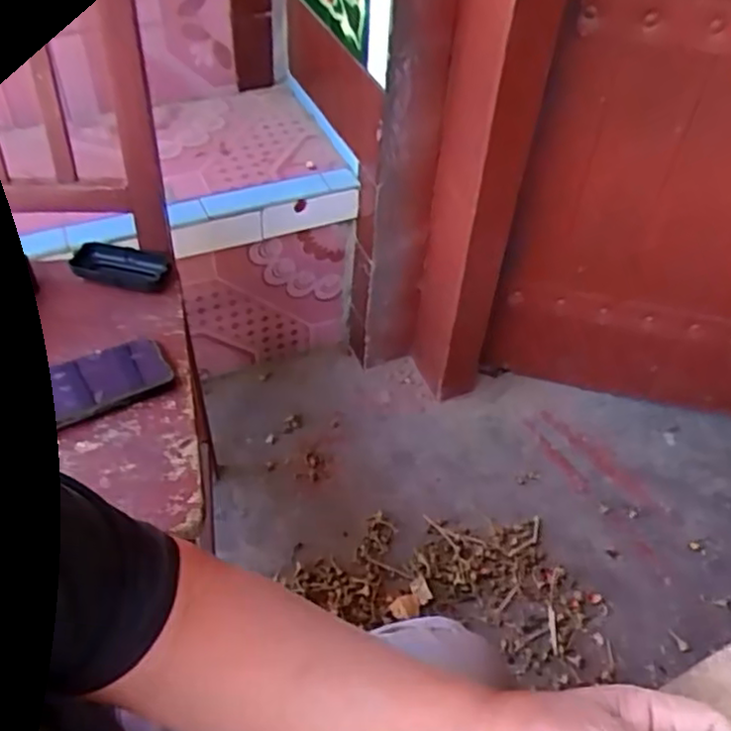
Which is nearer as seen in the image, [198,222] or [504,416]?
[198,222]

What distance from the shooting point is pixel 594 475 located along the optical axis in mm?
1198

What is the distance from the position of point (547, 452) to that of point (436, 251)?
39.8 centimetres

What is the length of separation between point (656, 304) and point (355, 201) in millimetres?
528

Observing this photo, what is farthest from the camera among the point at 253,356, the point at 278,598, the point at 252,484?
the point at 253,356

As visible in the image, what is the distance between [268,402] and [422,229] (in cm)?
41.2

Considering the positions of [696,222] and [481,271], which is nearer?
[696,222]

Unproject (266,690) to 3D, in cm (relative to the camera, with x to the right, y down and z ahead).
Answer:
(-5.3, 17.4, 37.7)

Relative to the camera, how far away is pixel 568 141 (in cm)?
106.6

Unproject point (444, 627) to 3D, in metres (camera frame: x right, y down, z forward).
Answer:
(0.061, 0.202, 0.544)

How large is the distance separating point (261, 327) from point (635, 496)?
70.7cm

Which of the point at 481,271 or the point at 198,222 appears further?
the point at 481,271

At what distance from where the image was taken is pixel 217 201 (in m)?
1.069

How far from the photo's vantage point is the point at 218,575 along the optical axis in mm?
409

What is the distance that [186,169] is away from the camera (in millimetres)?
1144

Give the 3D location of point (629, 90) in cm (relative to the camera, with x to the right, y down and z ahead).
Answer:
(36.2, -37.7, 96.6)

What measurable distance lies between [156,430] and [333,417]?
611mm

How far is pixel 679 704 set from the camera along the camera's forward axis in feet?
1.150

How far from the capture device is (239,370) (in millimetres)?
1291

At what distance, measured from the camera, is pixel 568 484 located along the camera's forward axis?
46.51 inches

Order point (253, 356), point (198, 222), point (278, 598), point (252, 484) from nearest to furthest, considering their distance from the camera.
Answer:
1. point (278, 598)
2. point (198, 222)
3. point (252, 484)
4. point (253, 356)

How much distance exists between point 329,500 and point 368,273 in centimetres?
38.3

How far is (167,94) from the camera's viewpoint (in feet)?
4.006
